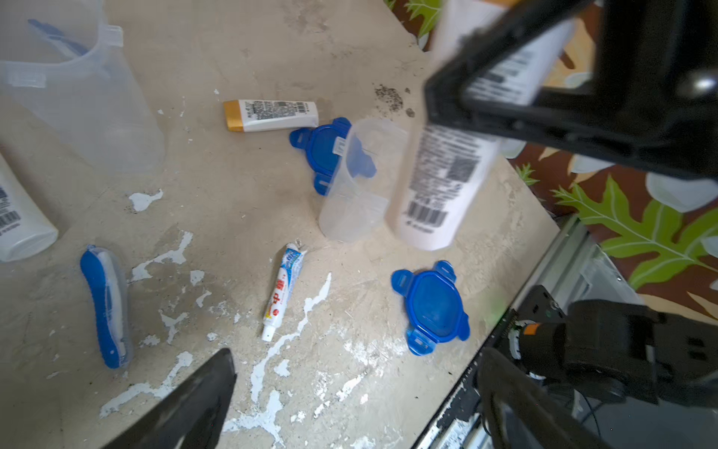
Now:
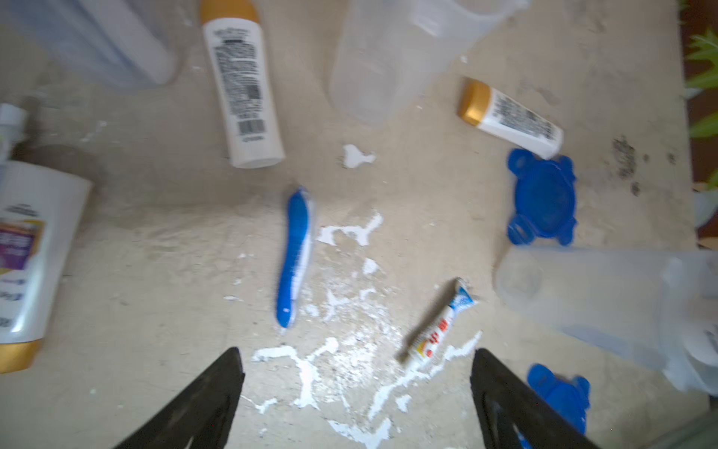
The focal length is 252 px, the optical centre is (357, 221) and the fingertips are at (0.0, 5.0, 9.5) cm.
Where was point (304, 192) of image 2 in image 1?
[94, 249]
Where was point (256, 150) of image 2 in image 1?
[15, 237]
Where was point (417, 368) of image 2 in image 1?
[277, 332]
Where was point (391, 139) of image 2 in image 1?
[174, 172]
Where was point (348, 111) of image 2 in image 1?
[120, 170]
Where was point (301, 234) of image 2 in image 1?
[102, 283]
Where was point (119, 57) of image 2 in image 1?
out of view
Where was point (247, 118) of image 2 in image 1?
out of view
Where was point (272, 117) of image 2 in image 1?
[28, 205]
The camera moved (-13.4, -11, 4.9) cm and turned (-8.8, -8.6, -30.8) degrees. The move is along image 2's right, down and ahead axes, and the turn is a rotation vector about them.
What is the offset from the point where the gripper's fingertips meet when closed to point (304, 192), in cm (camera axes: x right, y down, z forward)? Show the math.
Same point in image 1: (94, 249)
Lens distortion: small
Corrected for the turn = (94, 249) rotated by (8.8, 8.6, 30.8) degrees = (184, 95)
Disparity in x = 184 - 304 = -120 px
Pixels from centre = 184 - 357 = -173 px
Depth = (focal length * move right - pixels from centre * move ahead) / disparity = (252 * (-13.4) - (-173) * 4.9) / (-120) = (-3376.8 - (-847.7)) / (-120) = -2529.1 / (-120) = 21.1 cm
Right of the camera = (x - centre x) * depth / focal length = (304 - 357) * 21.1 / 252 = -4.4 cm
Down from the camera = (y - centre y) * depth / focal length = (192 - 221) * 21.1 / 252 = -2.4 cm
From the fingertips = (right, down, depth) - fingertips = (-4.4, -2.4, 21.1) - (0.0, 5.0, 9.5) = (-4.4, -7.4, 11.6) cm
Would the fingertips close on that exact spot? no
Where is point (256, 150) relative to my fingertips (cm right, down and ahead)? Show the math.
Same point in image 1: (15, 237)
Lens distortion: small
Corrected for the turn = (15, 237) rotated by (8.8, 8.6, 30.8) degrees = (133, 52)
Disparity in x = 133 - 256 = -123 px
Pixels from centre = 133 - 357 = -224 px
Depth = (focal length * move right - pixels from centre * move ahead) / disparity = (252 * (-13.4) - (-224) * 4.9) / (-123) = (-3376.8 - (-1097.6)) / (-123) = -2279.2 / (-123) = 18.5 cm
Right of the camera: about -7.4 cm
Down from the camera: about -4.9 cm
From the fingertips = (right, down, depth) - fingertips = (-7.4, -4.9, 18.5) - (0.0, 5.0, 9.5) = (-7.4, -9.9, 9.0) cm
Would the fingertips close on that exact spot? no
